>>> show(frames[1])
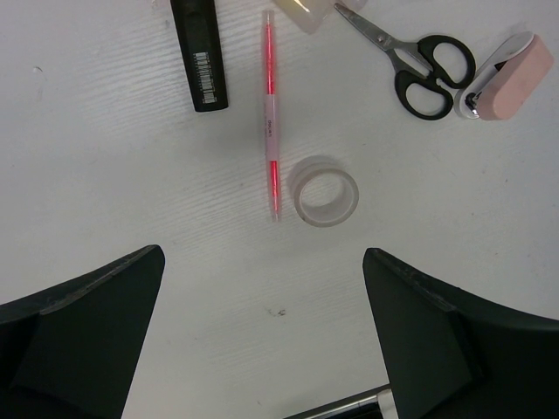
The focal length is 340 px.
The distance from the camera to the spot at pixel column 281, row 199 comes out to 11.0 in.
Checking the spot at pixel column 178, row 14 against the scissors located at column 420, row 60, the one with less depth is the spot at pixel column 178, row 14.
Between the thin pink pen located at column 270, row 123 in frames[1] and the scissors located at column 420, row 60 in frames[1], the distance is 4.7 in.
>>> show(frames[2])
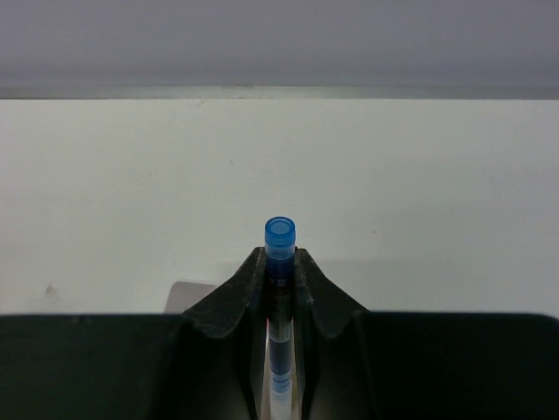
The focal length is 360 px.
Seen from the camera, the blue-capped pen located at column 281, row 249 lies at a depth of 4.4 in.
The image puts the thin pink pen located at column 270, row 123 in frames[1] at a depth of 10.0 in.
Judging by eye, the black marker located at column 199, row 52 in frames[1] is 8.7 in from the camera.
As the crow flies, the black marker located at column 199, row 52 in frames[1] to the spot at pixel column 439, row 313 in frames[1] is 8.3 in.
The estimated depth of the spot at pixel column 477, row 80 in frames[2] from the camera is 16.5 in.
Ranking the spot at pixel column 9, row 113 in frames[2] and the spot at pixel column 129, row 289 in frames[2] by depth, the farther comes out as the spot at pixel column 9, row 113 in frames[2].
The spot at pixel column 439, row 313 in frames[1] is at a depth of 3.2 in.
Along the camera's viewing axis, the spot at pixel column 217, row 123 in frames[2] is 17.5 in out.
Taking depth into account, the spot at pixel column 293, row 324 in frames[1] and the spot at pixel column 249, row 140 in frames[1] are 7.0 in apart.
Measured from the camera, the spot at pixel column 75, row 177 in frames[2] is 17.4 in away.
